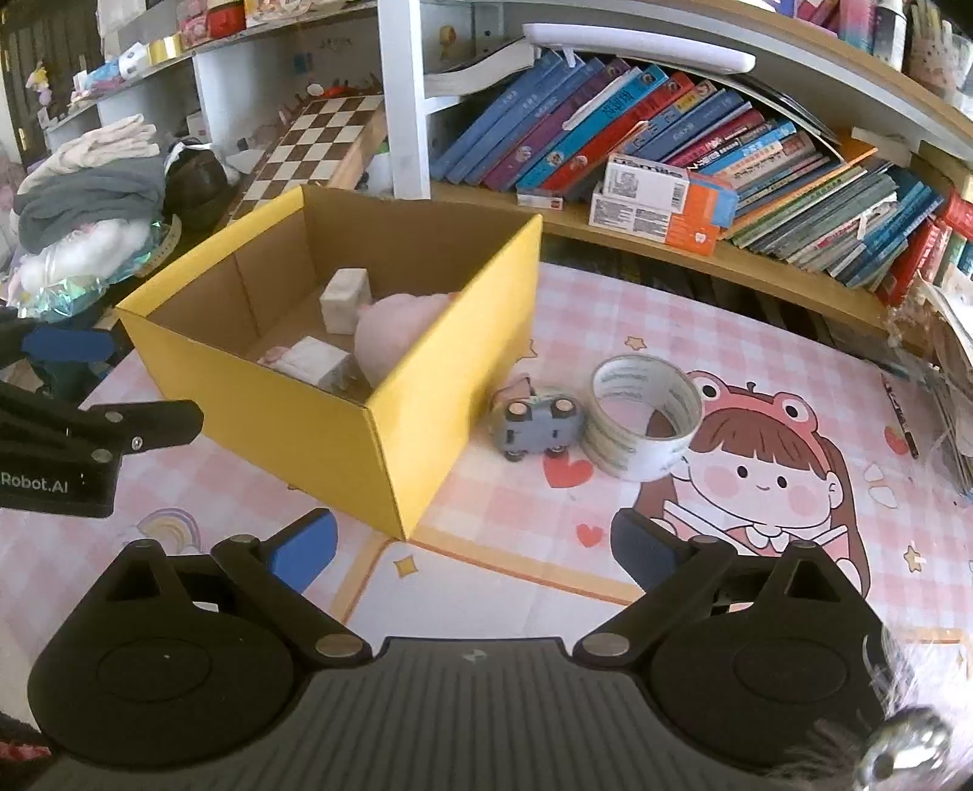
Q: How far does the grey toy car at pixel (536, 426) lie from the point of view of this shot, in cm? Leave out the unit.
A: 28.5
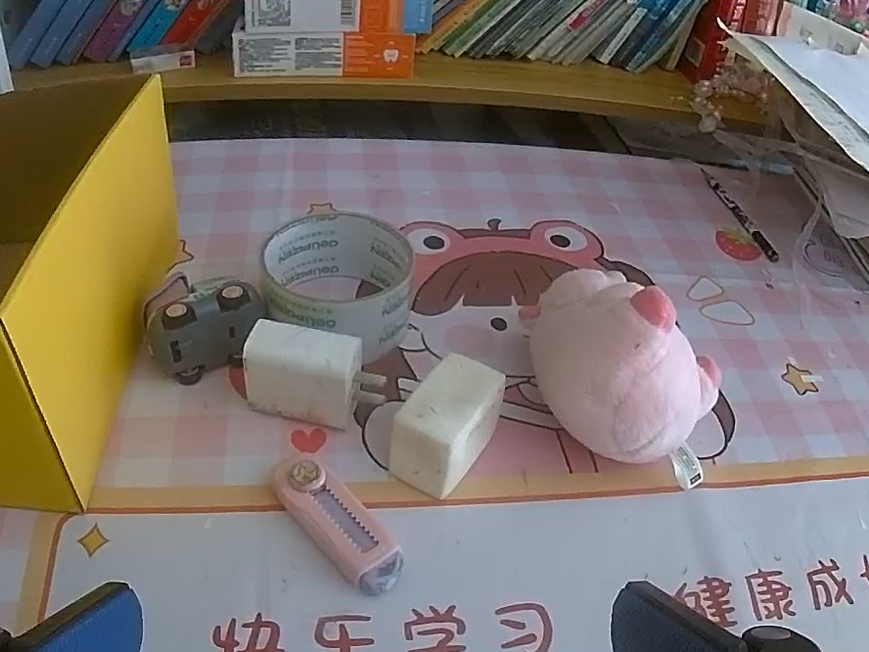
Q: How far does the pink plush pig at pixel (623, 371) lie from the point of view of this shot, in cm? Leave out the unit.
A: 29.6
